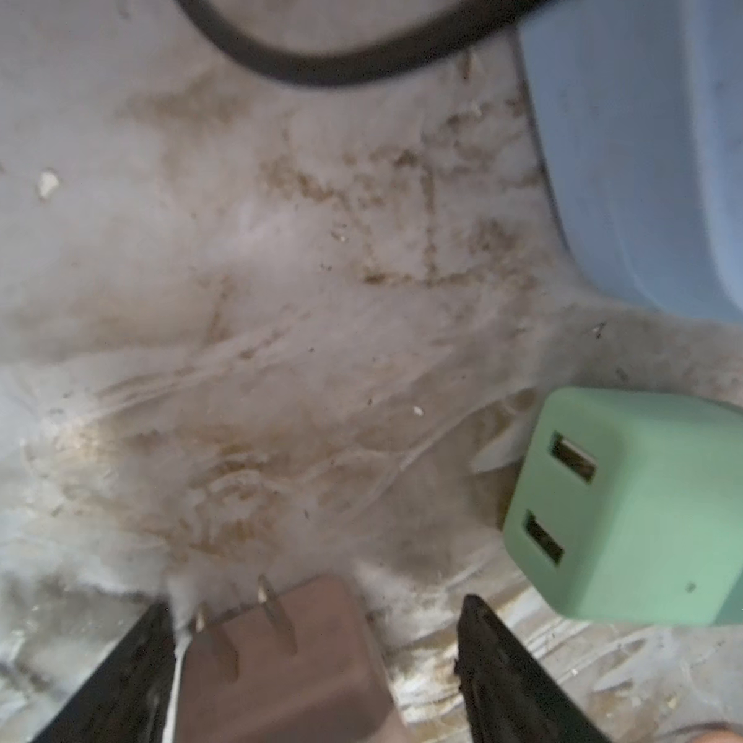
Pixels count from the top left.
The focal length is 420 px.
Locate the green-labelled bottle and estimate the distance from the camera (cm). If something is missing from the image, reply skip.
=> skip
Where in the image do you see the loose green adapter, and how far from the camera (in cm)? If something is missing from the image, reply skip.
=> (656, 508), 7.2 centimetres
What is the lateral distance, with direction, from the gripper tips to the pink wall adapter located at (288, 662)? Tell me briefly. If something is missing from the image, reply skip.
=> Around 0.4 centimetres left.
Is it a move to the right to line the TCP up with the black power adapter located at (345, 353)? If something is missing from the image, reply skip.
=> skip
